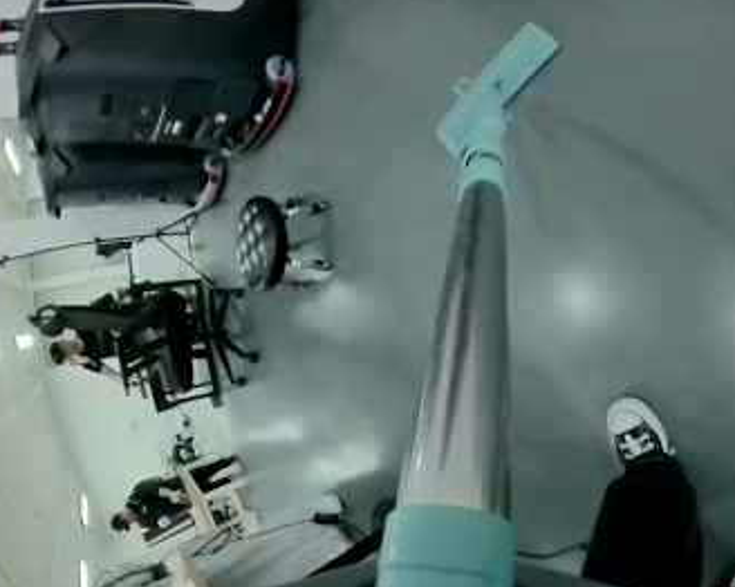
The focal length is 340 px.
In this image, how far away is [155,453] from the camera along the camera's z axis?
6.24 m

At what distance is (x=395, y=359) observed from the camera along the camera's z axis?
3.589 feet

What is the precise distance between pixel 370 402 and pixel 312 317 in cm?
46.0

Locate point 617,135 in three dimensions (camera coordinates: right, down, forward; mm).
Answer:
(471, -349, 563)

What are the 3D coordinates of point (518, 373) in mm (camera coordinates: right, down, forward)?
(365, 184, 749)

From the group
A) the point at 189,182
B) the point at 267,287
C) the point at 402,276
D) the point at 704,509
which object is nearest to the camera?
the point at 704,509

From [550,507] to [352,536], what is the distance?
1.15 m

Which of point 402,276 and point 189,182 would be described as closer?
point 402,276

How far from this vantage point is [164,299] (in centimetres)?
191.7

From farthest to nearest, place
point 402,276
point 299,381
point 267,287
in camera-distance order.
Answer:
point 299,381 → point 267,287 → point 402,276

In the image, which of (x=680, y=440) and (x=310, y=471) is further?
(x=310, y=471)

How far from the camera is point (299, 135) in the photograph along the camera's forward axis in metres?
1.46

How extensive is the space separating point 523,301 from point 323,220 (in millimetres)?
849

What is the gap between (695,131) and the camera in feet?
1.46

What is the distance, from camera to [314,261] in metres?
1.30

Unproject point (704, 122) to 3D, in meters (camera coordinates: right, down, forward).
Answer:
(0.579, -0.368, 0.430)

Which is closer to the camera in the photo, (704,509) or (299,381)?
(704,509)

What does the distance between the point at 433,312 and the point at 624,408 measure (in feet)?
1.84

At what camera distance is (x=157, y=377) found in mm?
2748

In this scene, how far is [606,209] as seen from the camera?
58.9 cm

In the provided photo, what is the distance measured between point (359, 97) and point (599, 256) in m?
0.94

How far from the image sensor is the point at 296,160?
1.47 m

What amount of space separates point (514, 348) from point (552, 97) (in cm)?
59.0
